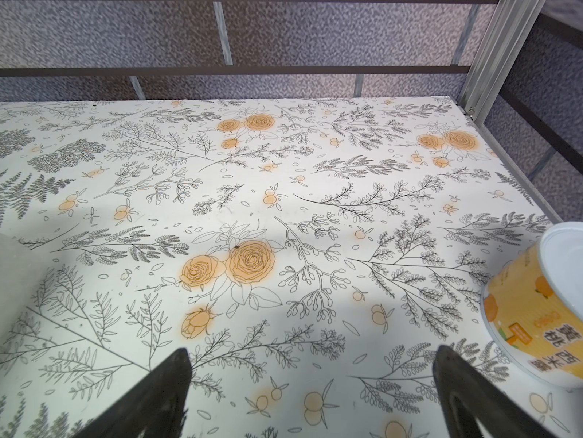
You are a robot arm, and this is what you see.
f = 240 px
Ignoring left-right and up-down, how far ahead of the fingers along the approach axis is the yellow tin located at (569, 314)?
30 mm
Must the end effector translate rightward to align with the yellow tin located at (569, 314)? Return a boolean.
true
